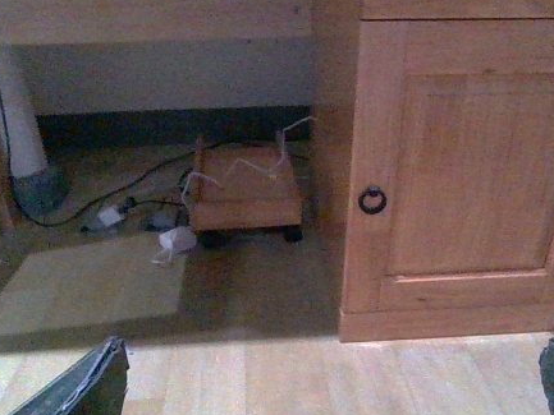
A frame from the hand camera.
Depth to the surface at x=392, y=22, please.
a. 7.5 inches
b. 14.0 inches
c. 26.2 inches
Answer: c
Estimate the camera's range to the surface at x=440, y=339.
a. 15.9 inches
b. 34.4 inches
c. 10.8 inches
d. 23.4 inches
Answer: b
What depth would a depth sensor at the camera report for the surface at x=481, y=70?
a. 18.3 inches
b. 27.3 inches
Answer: b
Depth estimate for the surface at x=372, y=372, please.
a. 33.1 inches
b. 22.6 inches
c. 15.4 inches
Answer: a
